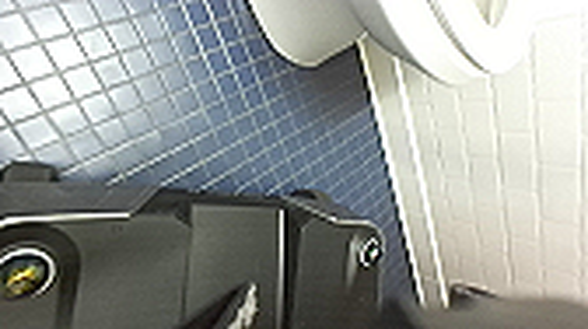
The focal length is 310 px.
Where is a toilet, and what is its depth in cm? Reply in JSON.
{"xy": [460, 36], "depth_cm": 42.8}
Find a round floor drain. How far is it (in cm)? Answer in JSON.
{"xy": [26, 264], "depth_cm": 30.6}
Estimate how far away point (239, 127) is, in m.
0.752
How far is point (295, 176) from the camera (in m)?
0.863
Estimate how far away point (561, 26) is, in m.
0.570
